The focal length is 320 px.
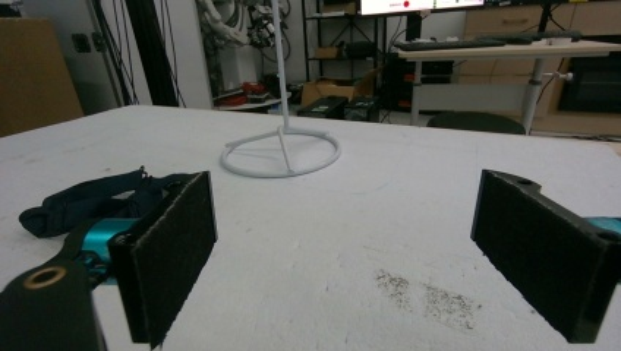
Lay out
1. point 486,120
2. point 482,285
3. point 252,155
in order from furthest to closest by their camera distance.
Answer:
point 486,120, point 252,155, point 482,285

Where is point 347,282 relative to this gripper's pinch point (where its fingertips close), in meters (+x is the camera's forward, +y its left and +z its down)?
(0.065, -0.012, 0.054)

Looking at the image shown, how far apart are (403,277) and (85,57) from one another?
2.525 metres

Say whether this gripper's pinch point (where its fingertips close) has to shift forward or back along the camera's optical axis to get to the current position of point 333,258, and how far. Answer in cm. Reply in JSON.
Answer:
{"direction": "forward", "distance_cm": 8.4}

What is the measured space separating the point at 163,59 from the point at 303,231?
4.853 feet

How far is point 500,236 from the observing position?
8.7 cm

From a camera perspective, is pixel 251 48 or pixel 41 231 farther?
pixel 251 48

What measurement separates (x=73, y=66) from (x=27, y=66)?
555mm

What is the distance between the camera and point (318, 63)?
3474 mm

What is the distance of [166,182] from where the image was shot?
0.912 feet

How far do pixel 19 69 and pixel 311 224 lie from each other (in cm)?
205.0

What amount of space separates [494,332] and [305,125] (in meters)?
0.358

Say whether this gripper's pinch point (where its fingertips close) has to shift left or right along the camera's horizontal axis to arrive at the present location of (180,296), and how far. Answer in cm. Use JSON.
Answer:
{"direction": "left", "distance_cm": 4.0}

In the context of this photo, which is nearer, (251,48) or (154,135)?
(154,135)

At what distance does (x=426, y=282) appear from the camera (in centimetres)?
17.4

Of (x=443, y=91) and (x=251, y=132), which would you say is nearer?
(x=251, y=132)

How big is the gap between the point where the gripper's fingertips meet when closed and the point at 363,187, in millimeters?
168

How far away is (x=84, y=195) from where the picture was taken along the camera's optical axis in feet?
0.897

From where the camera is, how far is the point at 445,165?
0.304 meters

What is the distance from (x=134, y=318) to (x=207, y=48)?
10.729ft

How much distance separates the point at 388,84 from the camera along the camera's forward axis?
9.223 feet

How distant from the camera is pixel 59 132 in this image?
1.701ft

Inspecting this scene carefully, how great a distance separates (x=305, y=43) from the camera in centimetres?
334.0

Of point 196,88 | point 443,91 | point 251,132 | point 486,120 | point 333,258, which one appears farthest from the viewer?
point 196,88

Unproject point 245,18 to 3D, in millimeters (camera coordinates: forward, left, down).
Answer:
(2907, 593, -1441)

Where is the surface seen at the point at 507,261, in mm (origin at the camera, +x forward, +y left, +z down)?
(85, -53, 23)

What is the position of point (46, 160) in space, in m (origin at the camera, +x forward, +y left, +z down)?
(0.397, 0.332, -0.019)
